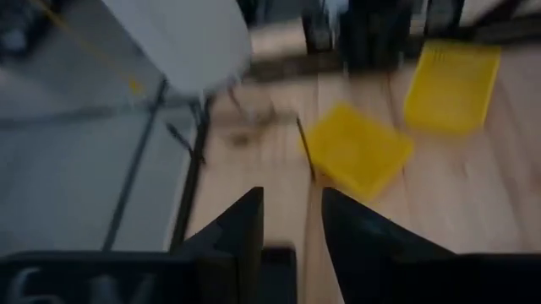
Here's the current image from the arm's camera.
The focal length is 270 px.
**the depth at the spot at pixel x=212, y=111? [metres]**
Somewhere near 0.611 metres.

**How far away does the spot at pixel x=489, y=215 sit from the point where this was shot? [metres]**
The depth is 0.391 metres.

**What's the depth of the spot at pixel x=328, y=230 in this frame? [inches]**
Approximately 3.8 inches.

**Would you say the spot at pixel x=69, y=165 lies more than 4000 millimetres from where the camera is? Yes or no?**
no

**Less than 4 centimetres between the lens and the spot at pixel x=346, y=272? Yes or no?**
no

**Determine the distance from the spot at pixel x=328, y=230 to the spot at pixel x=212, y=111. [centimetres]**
About 55.0 centimetres, straight-line.

